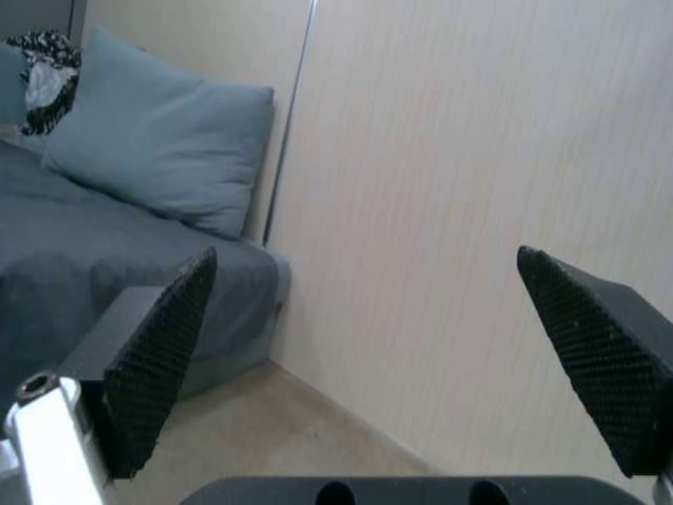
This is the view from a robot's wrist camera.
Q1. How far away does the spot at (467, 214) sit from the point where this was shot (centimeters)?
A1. It's 90.2 cm away.

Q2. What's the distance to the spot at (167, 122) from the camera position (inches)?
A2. Around 42.9 in.

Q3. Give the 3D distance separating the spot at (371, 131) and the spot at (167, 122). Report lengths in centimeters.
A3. My estimate is 65.0 cm.

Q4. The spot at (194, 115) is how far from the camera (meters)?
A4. Around 1.108 m.

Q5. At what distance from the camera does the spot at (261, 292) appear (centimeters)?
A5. About 100.7 cm from the camera.

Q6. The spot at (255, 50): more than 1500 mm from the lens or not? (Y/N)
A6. N.

